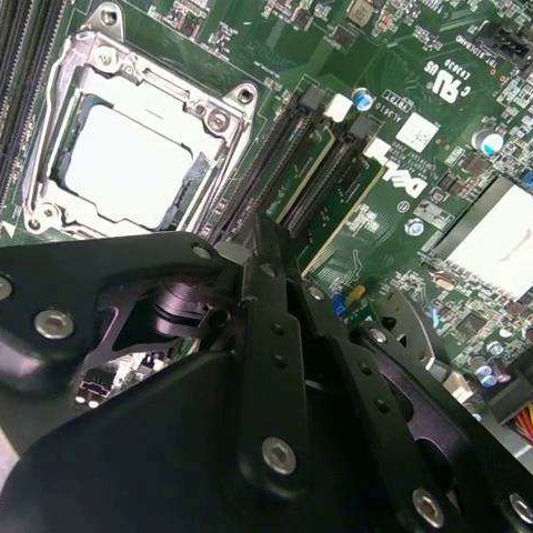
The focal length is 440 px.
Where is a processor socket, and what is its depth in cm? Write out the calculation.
Location: (138, 149)
Edge pixels: (46, 103), (219, 196)
Apparent size = sqrt((219 - 46)^2 + (196 - 103)^2) = 196 px
Actual size ≈ 7.7 cm
Depth = focal length * actual size / apparent size = 440 * 7.7 / 196 = 17.3 cm
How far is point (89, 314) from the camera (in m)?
0.08
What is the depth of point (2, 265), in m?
0.08
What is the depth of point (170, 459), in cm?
6.4
